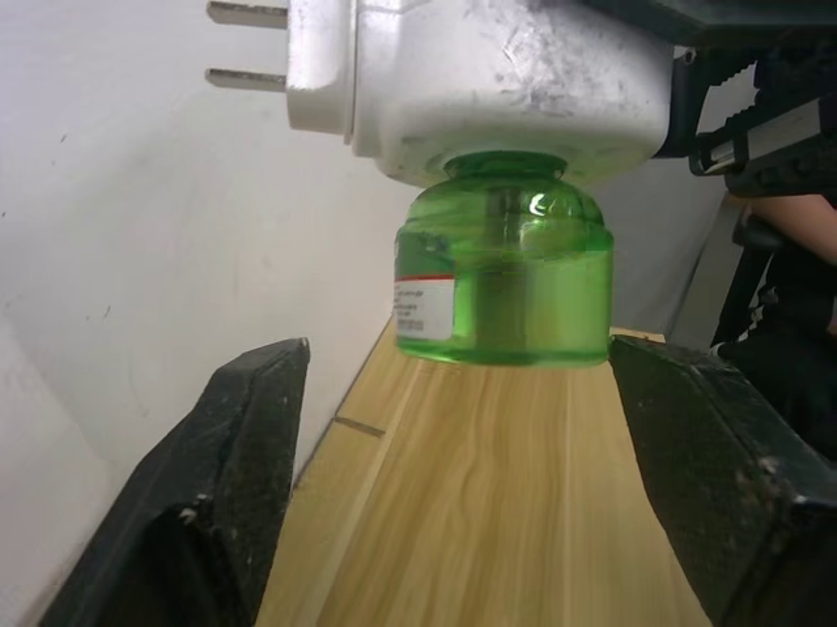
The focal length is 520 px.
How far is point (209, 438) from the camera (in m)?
0.065
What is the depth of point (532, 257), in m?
0.090
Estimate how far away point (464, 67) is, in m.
0.070
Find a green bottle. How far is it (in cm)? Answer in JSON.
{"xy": [504, 248], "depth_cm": 9.0}
